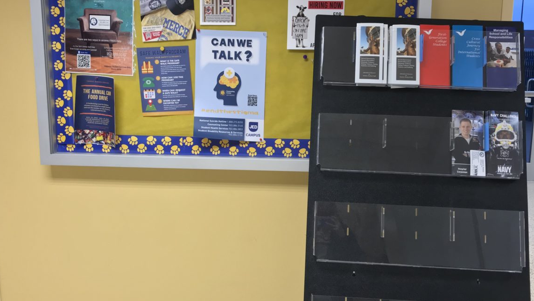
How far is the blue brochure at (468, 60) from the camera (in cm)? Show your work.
Endpoints: (469, 25), (468, 88)
Actual span ≈ 21.8 cm
Apparent span = sqrt((469 - 468)^2 + (88 - 25)^2) = 63 px
Focal length ≈ 420 px
Distance from the camera = focal length * actual span / apparent span = 420 * 21.8 / 63 = 145.3 cm
